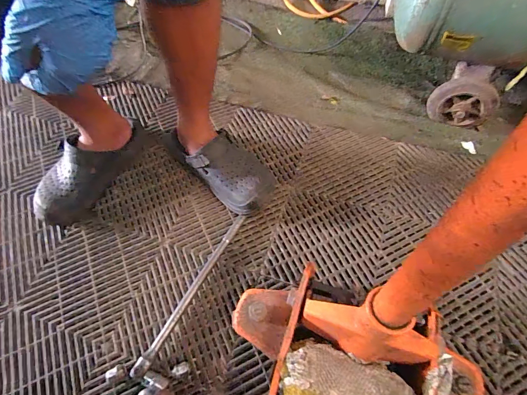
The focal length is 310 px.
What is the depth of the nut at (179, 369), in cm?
50.2
